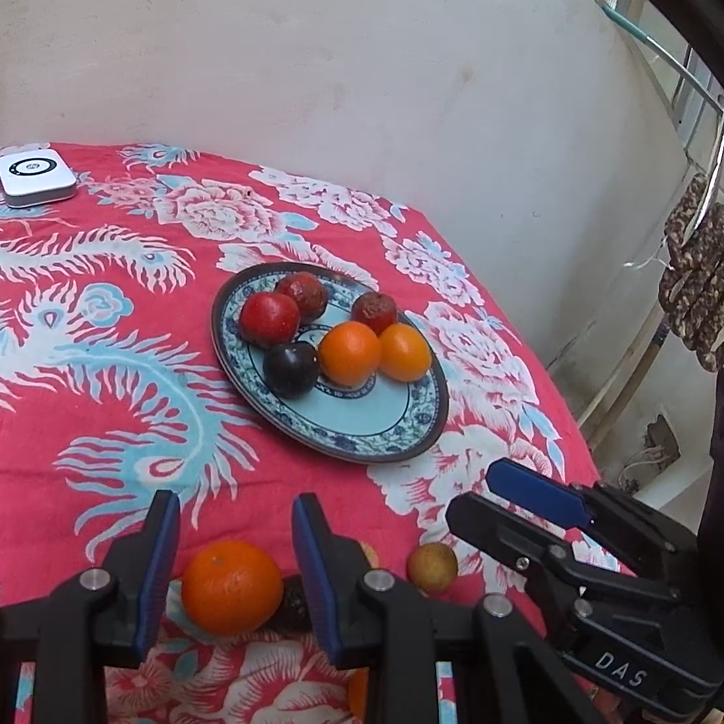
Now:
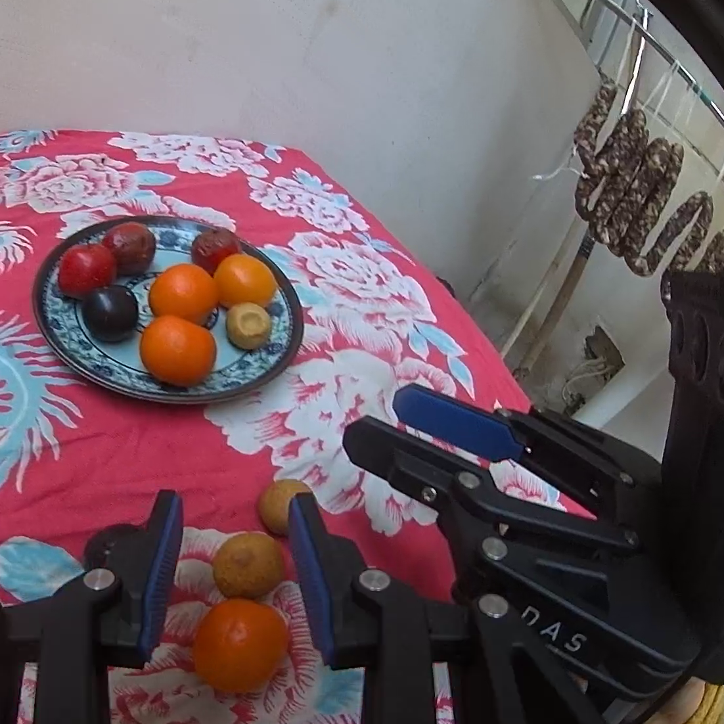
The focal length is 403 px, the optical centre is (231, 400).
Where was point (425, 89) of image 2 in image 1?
[537, 165]
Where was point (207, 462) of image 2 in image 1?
[368, 518]
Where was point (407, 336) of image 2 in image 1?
[517, 417]
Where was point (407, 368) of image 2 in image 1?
[518, 448]
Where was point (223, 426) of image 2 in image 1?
[382, 486]
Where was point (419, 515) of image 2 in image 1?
[516, 582]
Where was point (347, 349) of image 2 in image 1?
[473, 425]
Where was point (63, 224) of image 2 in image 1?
[222, 254]
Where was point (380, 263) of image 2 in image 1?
[495, 340]
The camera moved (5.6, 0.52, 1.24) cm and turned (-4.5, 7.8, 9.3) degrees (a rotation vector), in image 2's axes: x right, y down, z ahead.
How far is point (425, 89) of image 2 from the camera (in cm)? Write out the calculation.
In image 1: (537, 165)
Lens distortion: too large to triangulate
Depth by eye ≈ 41.6 cm
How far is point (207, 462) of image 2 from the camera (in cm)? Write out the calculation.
In image 1: (368, 518)
Lens distortion: too large to triangulate
Depth by eye ≈ 17.2 cm
